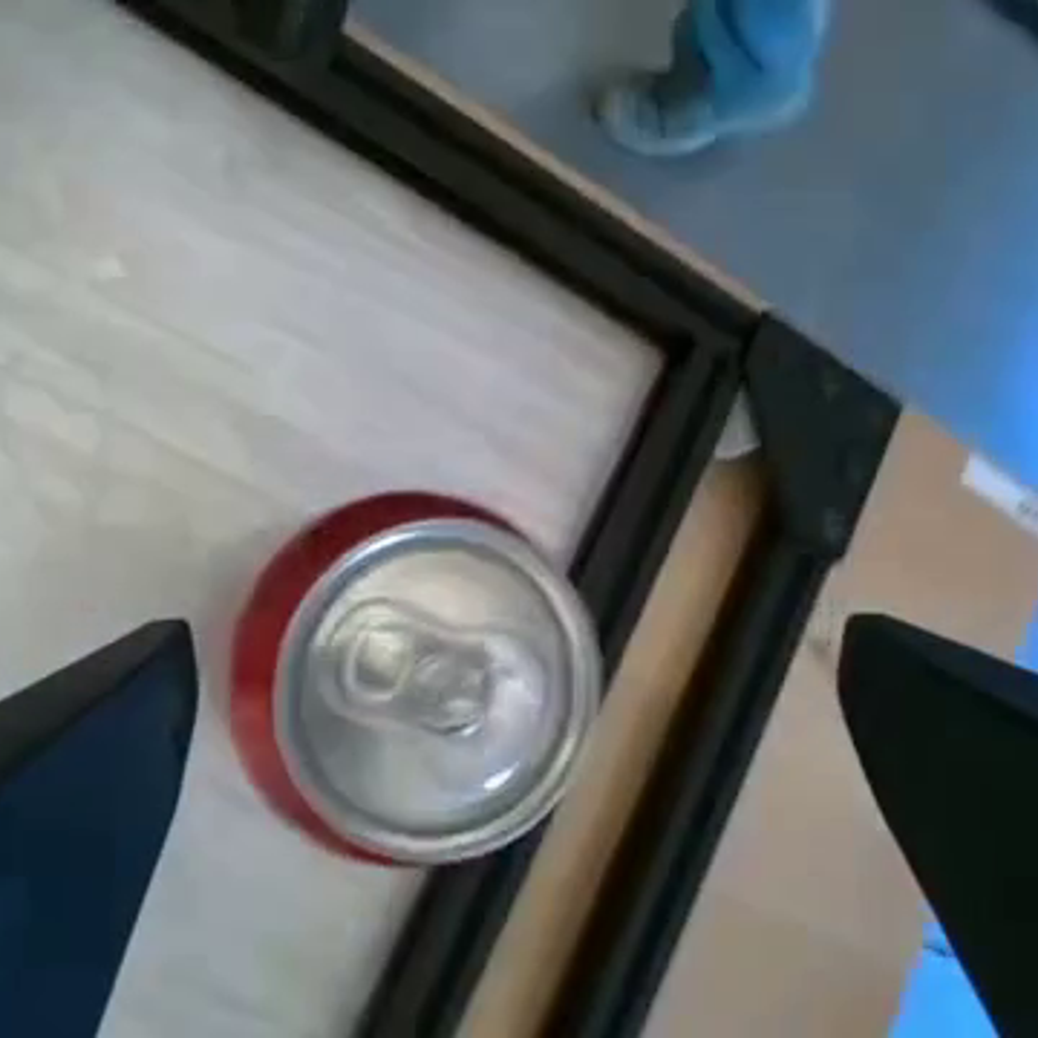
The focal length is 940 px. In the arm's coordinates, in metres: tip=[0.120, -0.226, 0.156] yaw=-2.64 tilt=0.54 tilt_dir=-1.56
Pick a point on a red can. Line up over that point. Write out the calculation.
Red can: at (416, 684)
Where the gripper would land: (402, 657)
Error right in the picture ~ 0.002 m
Error up in the picture ~ -0.005 m
Picture right, in the arm's axes = (cos(yaw), sin(yaw)) = (cos(-2.64), sin(-2.64)) = (-0.877, -0.481)
Picture up, in the arm's axes = (-sin(yaw), cos(yaw)) = (0.481, -0.877)
Move = error right * picture right + error up * picture up = 0.002 * (-0.877, -0.481) + (-0.005) * (0.481, -0.877) = (-0.004, 0.003) m
Target = tip + move = (0.120, -0.226) + (-0.004, 0.003) = (0.116, -0.223) m
Distance to move = sqrt((-0.004)**2 + 0.003**2) = 0.005 m
Lined up before moving (within 0.02 m)? 0.005 < 0.02, so yes
